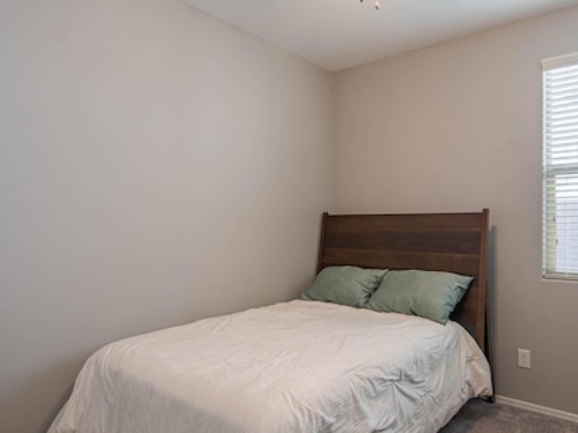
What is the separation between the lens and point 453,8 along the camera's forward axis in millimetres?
2486

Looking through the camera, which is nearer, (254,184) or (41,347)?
(41,347)

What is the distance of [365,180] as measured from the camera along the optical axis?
348 cm

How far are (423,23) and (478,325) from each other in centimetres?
210

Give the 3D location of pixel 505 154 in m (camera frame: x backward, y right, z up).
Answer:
(-2.63, 1.51, 0.43)

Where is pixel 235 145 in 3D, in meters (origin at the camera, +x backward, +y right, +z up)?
(-2.99, -0.37, 0.52)

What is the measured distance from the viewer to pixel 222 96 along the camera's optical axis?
2.91 metres

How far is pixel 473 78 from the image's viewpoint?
9.14 ft

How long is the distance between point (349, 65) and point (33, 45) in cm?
235

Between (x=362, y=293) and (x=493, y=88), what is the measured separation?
174 cm

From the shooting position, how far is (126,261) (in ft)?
8.03

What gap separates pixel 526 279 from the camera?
8.33ft

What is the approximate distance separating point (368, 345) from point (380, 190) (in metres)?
1.70

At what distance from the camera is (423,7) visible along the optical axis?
2.50 meters

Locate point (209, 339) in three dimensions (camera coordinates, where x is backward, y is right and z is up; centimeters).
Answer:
(-218, -40, -64)

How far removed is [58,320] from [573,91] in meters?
3.27

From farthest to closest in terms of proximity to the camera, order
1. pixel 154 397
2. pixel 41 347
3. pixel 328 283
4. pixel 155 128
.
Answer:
pixel 328 283 → pixel 155 128 → pixel 41 347 → pixel 154 397

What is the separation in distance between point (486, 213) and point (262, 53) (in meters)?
2.06

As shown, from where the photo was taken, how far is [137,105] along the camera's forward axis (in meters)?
2.49

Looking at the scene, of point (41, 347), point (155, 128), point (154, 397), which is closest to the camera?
point (154, 397)

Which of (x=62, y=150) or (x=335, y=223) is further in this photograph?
(x=335, y=223)

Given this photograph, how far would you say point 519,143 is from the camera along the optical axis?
2.57m

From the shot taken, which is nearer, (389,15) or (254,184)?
(389,15)
